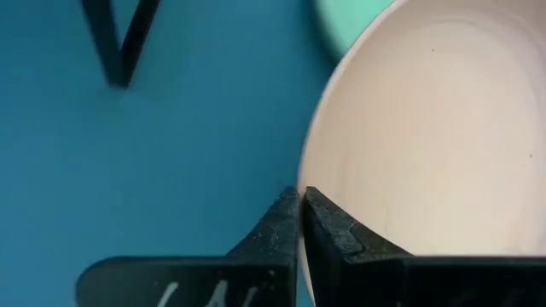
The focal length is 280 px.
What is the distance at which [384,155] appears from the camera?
0.134 metres

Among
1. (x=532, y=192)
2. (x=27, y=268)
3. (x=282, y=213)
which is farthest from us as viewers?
(x=532, y=192)

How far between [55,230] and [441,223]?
0.669ft

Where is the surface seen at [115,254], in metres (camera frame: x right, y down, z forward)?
(-0.087, 0.054, 0.149)

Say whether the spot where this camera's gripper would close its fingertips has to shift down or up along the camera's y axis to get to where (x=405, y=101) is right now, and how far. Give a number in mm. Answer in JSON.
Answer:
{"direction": "up", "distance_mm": 45}

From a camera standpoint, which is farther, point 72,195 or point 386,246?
point 72,195

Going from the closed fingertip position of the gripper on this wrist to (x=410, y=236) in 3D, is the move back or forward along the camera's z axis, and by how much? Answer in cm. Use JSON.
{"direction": "forward", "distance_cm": 3.5}

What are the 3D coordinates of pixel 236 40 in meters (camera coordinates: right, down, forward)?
(-0.028, -0.084, 0.200)

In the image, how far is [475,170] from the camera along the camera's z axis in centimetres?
15.1

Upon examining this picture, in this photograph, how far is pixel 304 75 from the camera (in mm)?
222

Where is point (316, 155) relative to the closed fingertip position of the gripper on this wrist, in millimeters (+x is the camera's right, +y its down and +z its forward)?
(7, -19, 5)

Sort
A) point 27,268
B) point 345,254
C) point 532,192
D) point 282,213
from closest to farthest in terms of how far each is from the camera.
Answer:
point 345,254 → point 282,213 → point 27,268 → point 532,192

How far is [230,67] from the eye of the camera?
0.638 feet

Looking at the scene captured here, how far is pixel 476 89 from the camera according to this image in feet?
0.464

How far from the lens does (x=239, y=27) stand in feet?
0.666

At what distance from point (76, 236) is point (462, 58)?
0.217 m

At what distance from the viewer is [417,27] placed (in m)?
0.123

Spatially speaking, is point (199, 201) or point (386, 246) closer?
point (386, 246)

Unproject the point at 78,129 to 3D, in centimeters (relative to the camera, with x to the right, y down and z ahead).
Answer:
(-10.9, -1.4, 15.1)

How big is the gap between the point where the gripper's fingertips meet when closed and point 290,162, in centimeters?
9.9

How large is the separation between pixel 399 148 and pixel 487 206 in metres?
0.071

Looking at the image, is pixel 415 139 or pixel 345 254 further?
pixel 415 139

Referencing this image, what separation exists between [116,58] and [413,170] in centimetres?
16.6

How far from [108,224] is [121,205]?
0.012m

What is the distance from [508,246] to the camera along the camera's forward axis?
0.160 m

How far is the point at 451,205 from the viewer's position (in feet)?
0.491

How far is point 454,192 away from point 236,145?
0.437 feet
